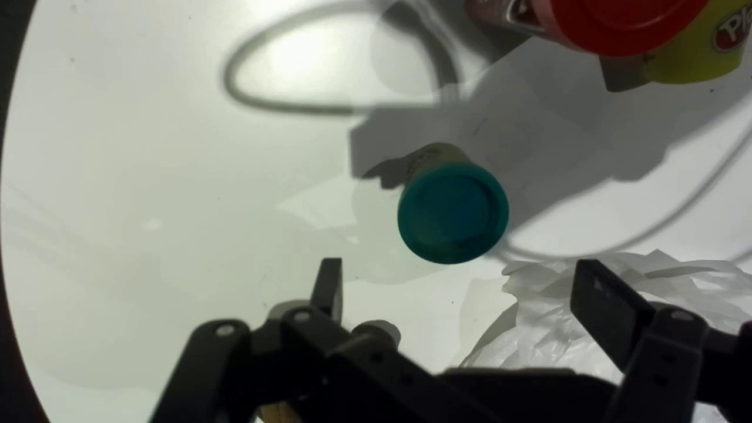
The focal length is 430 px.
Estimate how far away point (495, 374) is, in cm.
9.6
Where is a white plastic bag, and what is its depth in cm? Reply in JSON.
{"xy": [706, 286], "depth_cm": 26.1}
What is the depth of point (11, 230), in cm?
26.5
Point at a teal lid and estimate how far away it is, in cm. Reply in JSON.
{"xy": [453, 212], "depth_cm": 19.9}
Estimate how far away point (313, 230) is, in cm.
26.3
